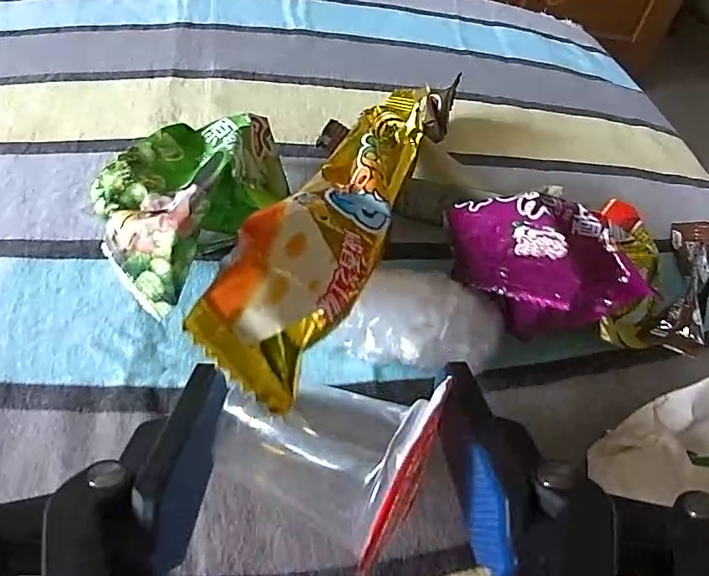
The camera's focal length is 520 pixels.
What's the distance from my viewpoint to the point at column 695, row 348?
18.2 cm
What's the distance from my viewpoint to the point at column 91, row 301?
13.9 cm
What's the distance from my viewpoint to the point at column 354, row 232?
12.1 cm
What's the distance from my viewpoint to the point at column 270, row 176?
15.0 cm
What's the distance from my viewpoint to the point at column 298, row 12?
27.0 cm
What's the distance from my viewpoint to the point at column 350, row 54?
25.1 cm
